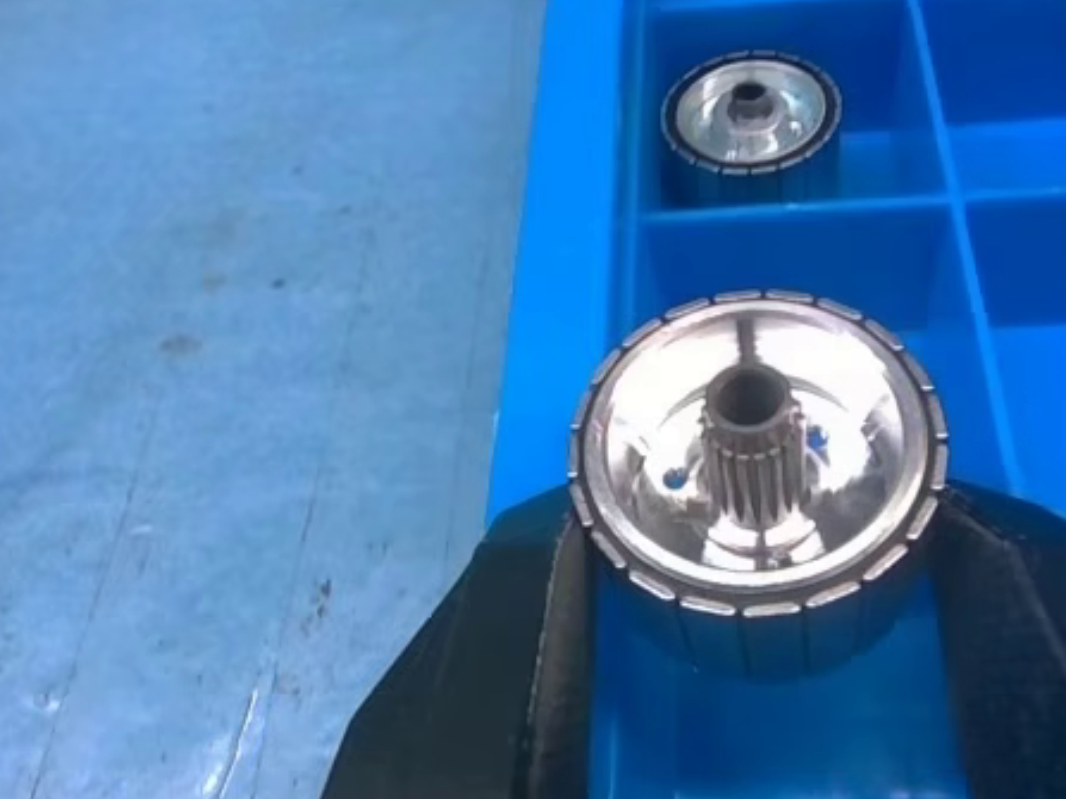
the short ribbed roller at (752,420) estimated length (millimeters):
17
